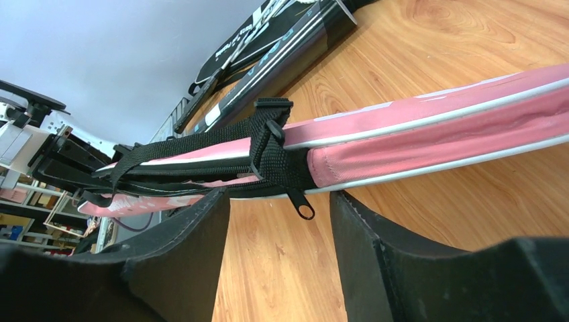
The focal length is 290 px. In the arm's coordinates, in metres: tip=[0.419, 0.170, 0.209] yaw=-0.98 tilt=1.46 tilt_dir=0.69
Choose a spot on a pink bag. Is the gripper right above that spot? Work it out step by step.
Pink bag: pixel (498, 117)
Going straight down, the gripper lands at: (291, 203)
Gap right in the picture ≈ 0.102 m
Gap up in the picture ≈ 0.021 m
Picture right, in the arm's axes = (cos(yaw), sin(yaw)) = (cos(-0.98), sin(-0.98)) = (0.557, -0.830)
Picture up, in the arm's axes = (-sin(yaw), cos(yaw)) = (0.830, 0.557)
Move = gap right * picture right + gap up * picture up = 0.102 * (0.557, -0.830) + 0.021 * (0.830, 0.557) = (0.074, -0.073) m
Target = tip + move = (0.419, 0.170) + (0.074, -0.073) = (0.493, 0.097) m
Length of the move = sqrt(0.074^2 + (-0.073)^2) = 0.104 m
Lined up (within 0.02 m)? 0.104 >= 0.02, so no
